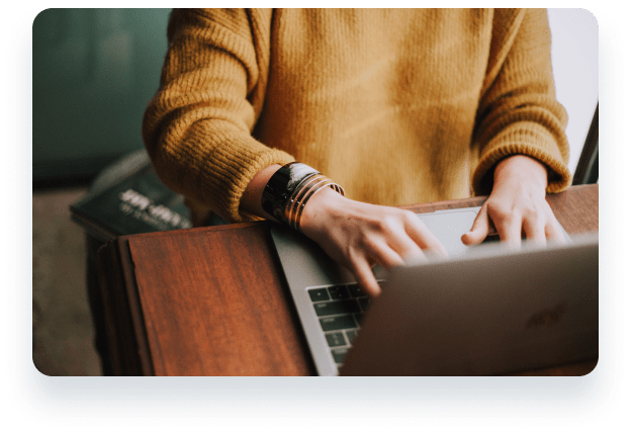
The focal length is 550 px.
Please compute the straight-line distance between the laptop at (448, 305) and the stacked bracelet at (293, 192). Measure in m. No need to be exact. 0.24
The stacked bracelet at (293, 192) width? Measure in m. No need to be exact. 0.05
Need depth of the laptop keyboard at (340, 316) from the camera. Measure in m. No need to be exact. 0.54
Actual length of the stacked bracelet at (293, 192), please. Measure in m. No need to be exact. 0.08
